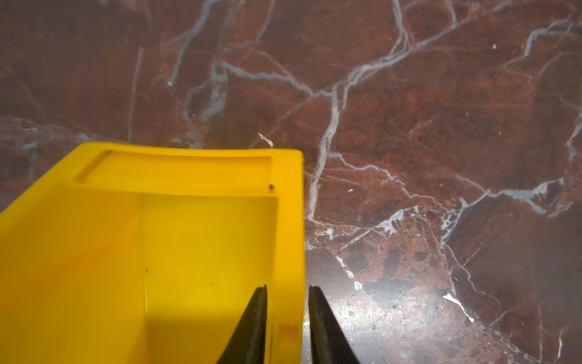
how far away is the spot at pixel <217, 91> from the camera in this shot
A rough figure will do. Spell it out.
fourteen centimetres
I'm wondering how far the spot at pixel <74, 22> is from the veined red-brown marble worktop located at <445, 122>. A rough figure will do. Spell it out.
twenty-six centimetres
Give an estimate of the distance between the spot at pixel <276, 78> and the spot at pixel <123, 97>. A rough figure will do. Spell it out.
eleven centimetres
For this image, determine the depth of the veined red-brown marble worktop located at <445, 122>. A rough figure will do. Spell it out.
fourteen centimetres
